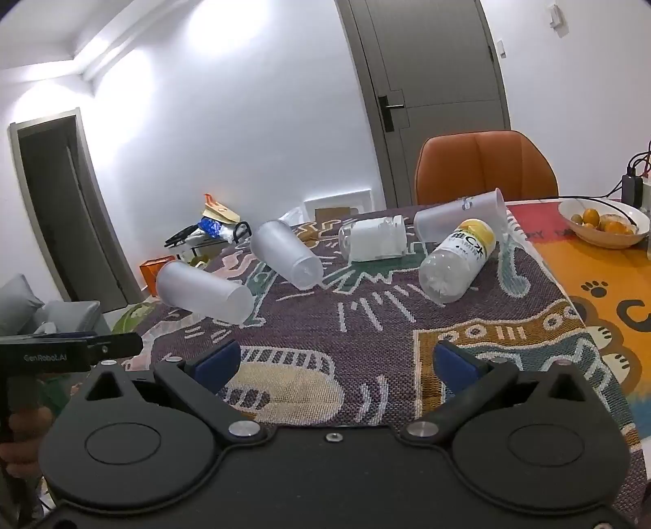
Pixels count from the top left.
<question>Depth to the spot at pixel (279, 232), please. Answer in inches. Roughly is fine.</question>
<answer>20</answer>
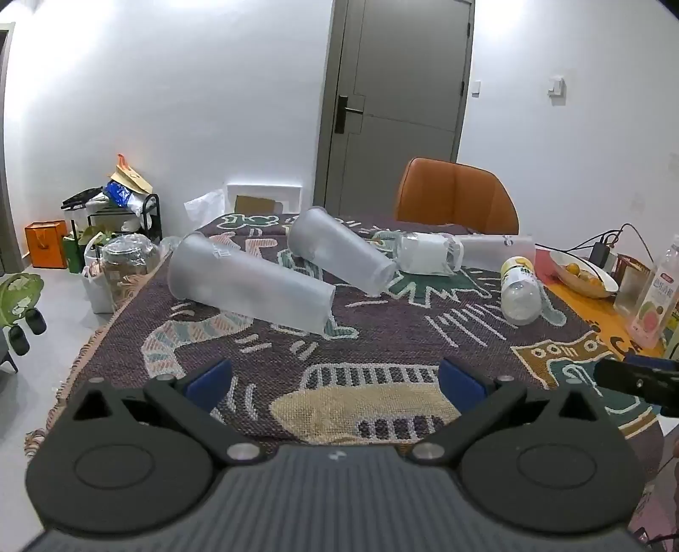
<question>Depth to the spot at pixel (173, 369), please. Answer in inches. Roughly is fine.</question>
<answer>10</answer>
